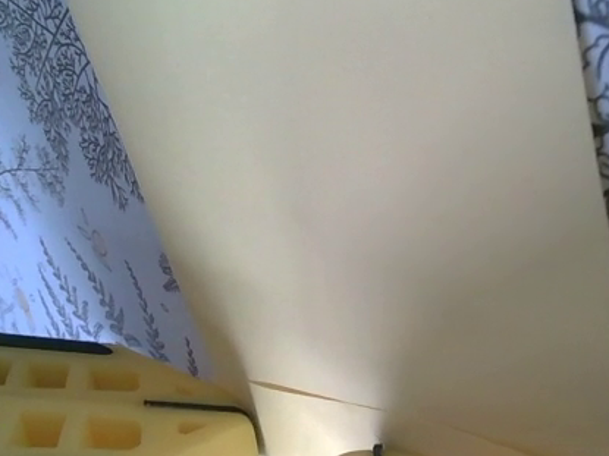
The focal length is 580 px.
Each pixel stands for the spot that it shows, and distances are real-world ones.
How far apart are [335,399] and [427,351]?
2.8 cm

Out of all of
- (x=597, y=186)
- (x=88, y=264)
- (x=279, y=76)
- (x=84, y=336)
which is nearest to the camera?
(x=597, y=186)

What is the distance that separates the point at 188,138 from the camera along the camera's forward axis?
0.348ft

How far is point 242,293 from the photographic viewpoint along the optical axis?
0.358ft

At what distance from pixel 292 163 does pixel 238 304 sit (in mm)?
38

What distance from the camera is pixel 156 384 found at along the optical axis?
12.4 cm

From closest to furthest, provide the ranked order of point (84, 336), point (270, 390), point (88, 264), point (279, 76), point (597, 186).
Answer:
point (597, 186), point (279, 76), point (270, 390), point (88, 264), point (84, 336)

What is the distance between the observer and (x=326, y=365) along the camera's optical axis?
9.5 cm

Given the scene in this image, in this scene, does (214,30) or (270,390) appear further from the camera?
(270,390)

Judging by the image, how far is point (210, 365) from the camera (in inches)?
5.23

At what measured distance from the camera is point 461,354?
0.232 ft

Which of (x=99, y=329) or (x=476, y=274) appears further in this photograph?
(x=99, y=329)

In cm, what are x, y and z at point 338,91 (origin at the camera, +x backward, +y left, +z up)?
(-7.3, -0.4, 1.7)

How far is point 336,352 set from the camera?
0.092 m

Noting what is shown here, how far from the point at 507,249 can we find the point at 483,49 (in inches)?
0.83

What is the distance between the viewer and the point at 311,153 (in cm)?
8.1

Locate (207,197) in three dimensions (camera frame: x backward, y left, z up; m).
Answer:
(-0.108, 0.017, 0.005)

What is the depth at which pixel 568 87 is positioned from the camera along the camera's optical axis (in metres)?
0.050

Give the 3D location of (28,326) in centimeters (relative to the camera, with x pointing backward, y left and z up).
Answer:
(-27.6, 12.5, -4.6)

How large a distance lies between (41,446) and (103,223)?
0.063 m

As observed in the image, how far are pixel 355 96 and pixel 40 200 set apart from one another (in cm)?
15.0

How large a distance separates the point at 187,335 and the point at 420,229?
0.272 ft
